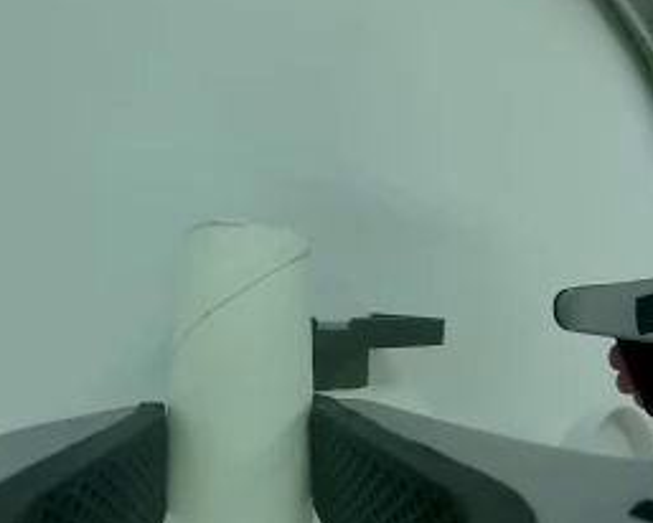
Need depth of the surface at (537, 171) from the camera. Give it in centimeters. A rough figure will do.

69 centimeters

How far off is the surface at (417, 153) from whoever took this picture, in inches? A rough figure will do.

18 inches

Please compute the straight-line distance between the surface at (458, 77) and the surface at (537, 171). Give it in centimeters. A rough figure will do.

26 centimeters

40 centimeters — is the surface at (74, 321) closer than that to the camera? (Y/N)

Y

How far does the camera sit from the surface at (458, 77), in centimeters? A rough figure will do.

55 centimeters

